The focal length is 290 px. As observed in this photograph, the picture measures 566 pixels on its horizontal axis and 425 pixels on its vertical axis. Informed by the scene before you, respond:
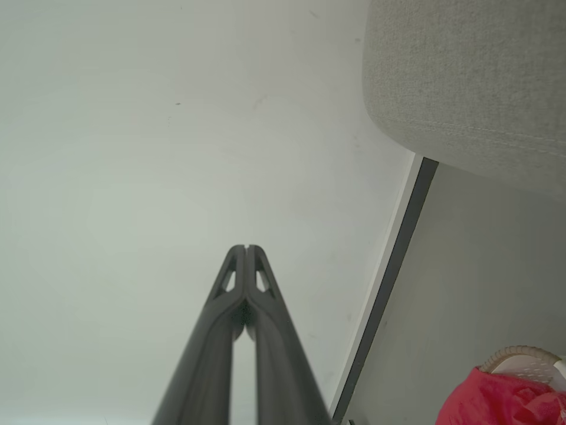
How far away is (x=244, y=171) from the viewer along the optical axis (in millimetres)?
643

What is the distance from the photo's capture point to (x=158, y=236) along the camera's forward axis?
0.663 m

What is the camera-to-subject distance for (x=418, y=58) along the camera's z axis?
258 millimetres

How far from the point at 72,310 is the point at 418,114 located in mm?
882

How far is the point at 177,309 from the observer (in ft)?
2.441

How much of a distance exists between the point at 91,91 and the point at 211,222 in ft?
1.182

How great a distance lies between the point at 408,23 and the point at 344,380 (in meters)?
0.988

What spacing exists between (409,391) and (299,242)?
471 millimetres

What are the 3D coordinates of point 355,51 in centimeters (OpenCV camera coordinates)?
(13.8, -31.3, 59.7)

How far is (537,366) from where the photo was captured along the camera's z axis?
1.130ft

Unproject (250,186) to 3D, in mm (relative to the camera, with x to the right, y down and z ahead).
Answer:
(-79, -59, 657)

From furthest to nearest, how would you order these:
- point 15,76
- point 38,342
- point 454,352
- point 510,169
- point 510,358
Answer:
point 38,342 → point 454,352 → point 15,76 → point 510,358 → point 510,169

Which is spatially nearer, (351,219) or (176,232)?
(176,232)

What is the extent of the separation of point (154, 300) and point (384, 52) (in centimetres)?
73.0

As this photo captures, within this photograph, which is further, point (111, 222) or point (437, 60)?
point (111, 222)

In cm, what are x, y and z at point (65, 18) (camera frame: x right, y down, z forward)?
(-39.5, -35.5, 48.5)

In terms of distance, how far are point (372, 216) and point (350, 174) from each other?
12.8 cm

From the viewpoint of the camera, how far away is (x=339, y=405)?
980 millimetres

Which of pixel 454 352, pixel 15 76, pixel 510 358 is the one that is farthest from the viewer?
pixel 454 352

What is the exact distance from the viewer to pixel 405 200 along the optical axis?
28.68 inches

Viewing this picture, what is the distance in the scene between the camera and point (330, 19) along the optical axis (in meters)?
0.570

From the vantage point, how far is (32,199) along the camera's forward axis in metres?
0.580

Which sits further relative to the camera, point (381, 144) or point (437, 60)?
point (381, 144)
